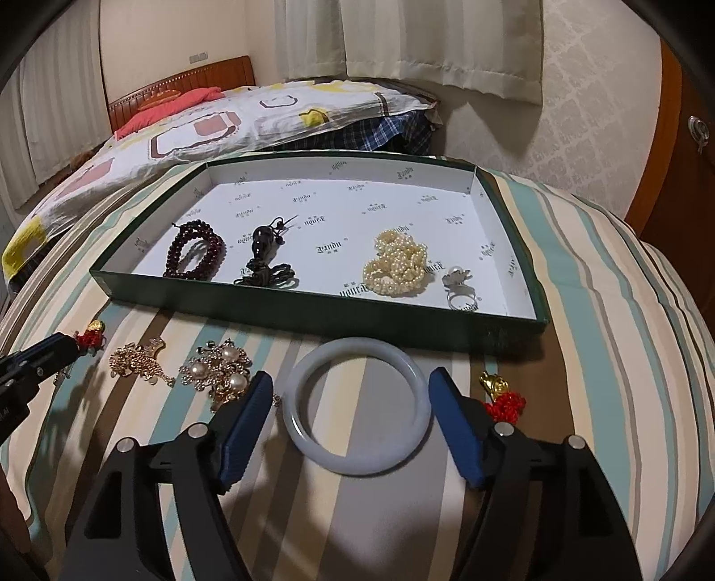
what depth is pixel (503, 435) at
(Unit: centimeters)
about 6.7cm

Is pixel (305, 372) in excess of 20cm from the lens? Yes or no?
no

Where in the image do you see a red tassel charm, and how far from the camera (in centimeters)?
(503, 400), 11.5cm

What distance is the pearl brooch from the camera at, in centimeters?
about 12.7cm

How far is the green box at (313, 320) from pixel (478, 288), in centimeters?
about 11.4cm

